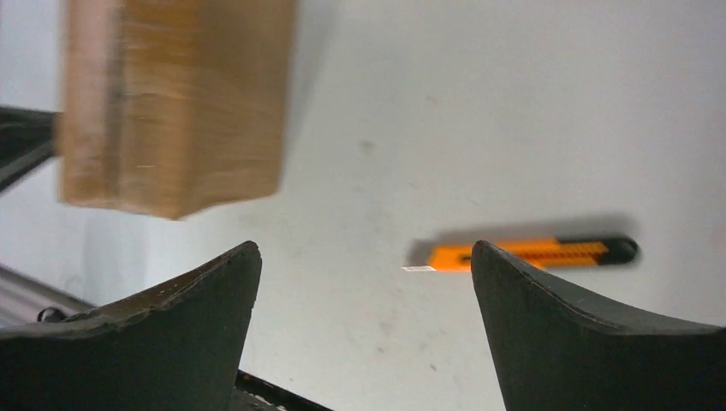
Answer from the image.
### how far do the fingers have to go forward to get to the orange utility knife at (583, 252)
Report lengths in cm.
7 cm

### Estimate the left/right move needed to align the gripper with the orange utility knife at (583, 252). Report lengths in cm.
17 cm to the right

